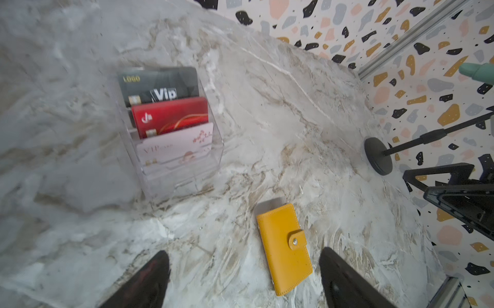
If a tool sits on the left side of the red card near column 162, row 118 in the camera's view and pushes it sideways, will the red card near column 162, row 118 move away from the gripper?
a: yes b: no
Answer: b
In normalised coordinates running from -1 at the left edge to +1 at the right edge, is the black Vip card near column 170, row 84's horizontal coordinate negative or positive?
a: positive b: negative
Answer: b
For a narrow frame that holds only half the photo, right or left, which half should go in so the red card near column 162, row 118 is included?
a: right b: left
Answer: b
